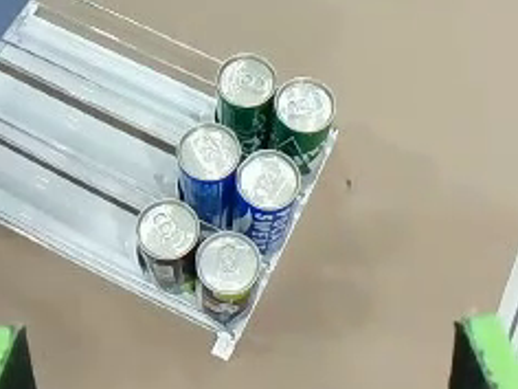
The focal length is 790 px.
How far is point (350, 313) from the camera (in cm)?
72.1
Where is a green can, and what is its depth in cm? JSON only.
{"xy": [244, 78], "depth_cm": 67.2}
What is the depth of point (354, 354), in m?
0.702
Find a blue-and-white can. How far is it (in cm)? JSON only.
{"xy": [268, 176], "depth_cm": 63.1}
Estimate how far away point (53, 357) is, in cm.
68.8
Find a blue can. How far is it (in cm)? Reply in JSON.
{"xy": [209, 150], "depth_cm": 63.7}
